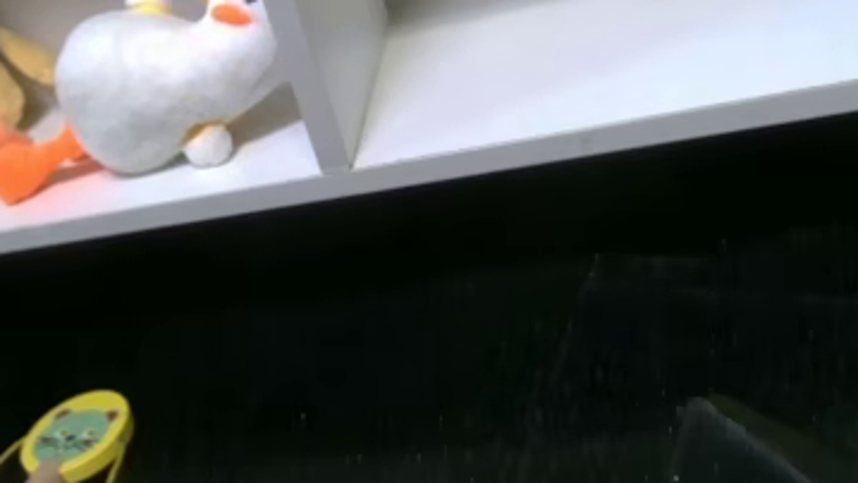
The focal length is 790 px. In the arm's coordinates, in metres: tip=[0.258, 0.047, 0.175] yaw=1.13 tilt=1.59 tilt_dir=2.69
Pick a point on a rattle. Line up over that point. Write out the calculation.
Rattle: at (77, 436)
Where the gripper would land: below the image
Offset right in the image ~ -0.165 m
Offset up in the image ~ 0.171 m
Image right, in the arm's axes = (cos(yaw), sin(yaw)) = (cos(1.13), sin(1.13)) = (0.427, 0.904)
Image up, in the arm's axes = (-sin(yaw), cos(yaw)) = (-0.904, 0.427)
Move = offset right * image right + offset up * image up = -0.165 * (0.427, 0.904) + 0.171 * (-0.904, 0.427) = (-0.225, -0.076) m
Target = tip + move = (0.258, 0.047) + (-0.225, -0.076) = (0.033, -0.029) m
Distance to move = sqrt((-0.225)**2 + (-0.076)**2) = 0.237 m
Lined up already (within 0.02 m)? 0.237 >= 0.02, so no
